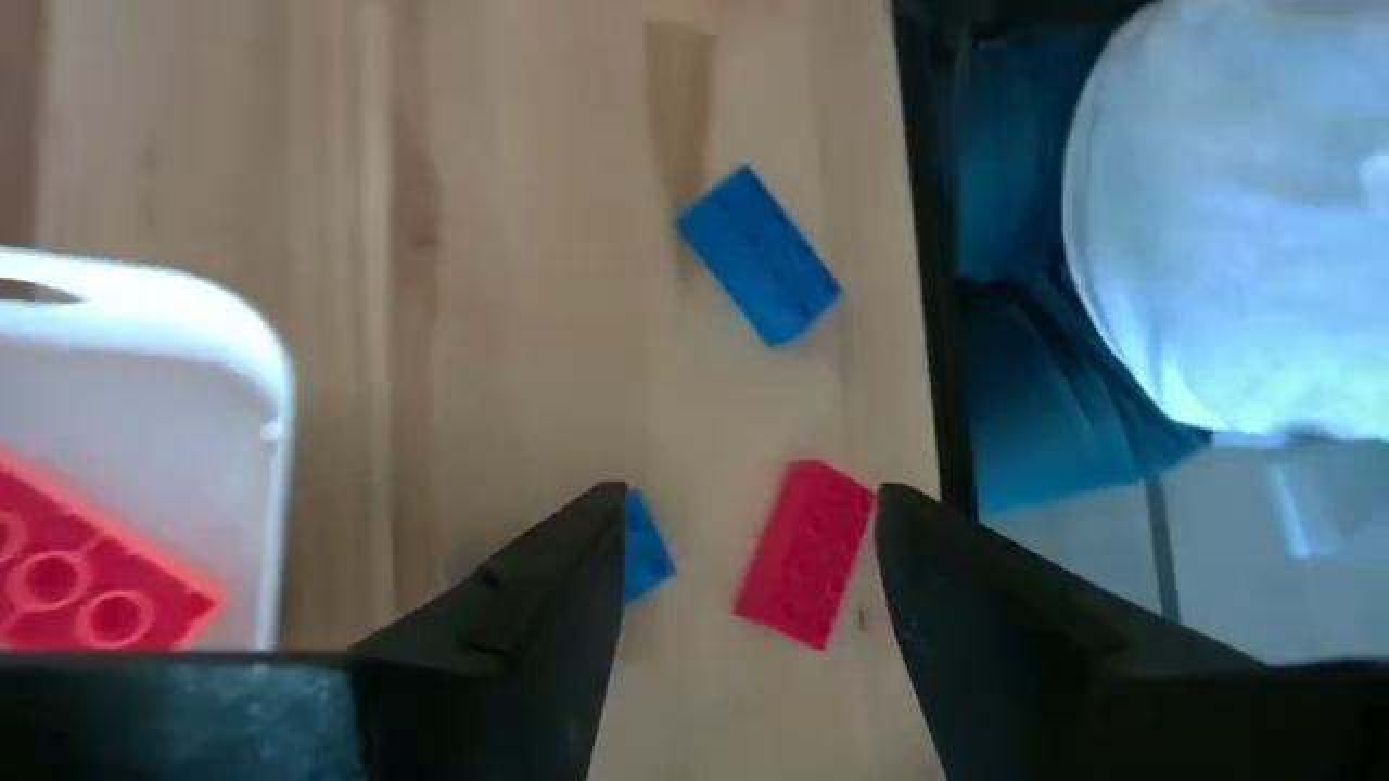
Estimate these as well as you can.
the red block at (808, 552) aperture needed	39 mm
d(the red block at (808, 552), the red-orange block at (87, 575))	213 mm
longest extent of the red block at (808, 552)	66 mm
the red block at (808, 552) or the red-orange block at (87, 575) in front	the red-orange block
